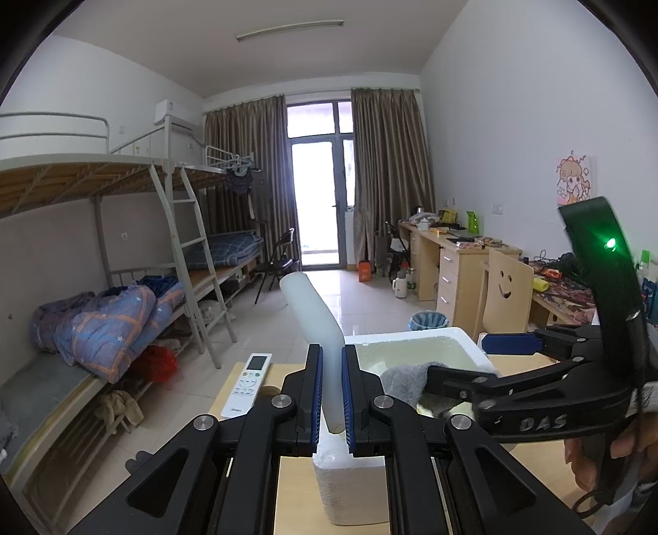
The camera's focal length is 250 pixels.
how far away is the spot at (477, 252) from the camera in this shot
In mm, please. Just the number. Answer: 1445
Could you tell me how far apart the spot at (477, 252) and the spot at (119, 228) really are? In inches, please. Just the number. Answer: 120.6
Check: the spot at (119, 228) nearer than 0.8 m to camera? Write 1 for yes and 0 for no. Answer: 0
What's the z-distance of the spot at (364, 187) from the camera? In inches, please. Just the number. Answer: 128.2
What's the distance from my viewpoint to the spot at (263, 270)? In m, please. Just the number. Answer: 2.788
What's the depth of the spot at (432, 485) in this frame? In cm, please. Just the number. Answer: 4.3
